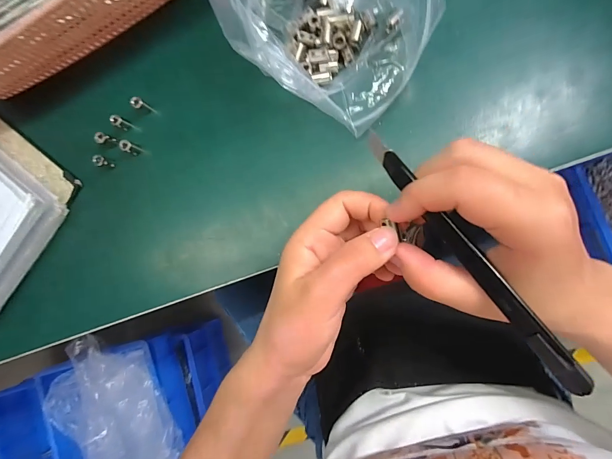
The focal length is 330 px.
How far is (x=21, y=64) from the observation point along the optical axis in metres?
0.282

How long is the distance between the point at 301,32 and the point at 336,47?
36 millimetres

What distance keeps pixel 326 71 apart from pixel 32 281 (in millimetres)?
322

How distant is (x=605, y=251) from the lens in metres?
0.719

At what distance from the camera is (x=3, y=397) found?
87.4 cm

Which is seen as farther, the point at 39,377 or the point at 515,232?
the point at 39,377

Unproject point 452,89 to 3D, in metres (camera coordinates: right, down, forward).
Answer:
(0.238, -0.227, 0.538)

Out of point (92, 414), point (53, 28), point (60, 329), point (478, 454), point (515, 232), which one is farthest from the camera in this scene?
point (92, 414)

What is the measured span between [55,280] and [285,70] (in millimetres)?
280

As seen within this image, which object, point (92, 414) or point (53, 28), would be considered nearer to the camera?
point (53, 28)

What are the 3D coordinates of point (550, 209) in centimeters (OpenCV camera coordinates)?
(10.2, -0.8, 13.8)

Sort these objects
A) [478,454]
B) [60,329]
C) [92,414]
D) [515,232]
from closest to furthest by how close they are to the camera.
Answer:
1. [515,232]
2. [478,454]
3. [60,329]
4. [92,414]

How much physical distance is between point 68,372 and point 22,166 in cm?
65.9

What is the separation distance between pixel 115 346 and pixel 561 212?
0.855m

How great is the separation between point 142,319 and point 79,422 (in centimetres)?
25.8

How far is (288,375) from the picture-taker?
0.609 feet

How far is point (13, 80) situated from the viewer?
0.951ft

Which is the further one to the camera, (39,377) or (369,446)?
(39,377)

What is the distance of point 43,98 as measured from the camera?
33.2cm

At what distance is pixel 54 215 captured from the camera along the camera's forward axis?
294 mm

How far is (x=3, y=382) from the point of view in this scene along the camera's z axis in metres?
1.038

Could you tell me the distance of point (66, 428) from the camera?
29.01 inches

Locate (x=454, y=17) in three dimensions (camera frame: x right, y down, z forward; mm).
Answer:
(210, -301, 471)
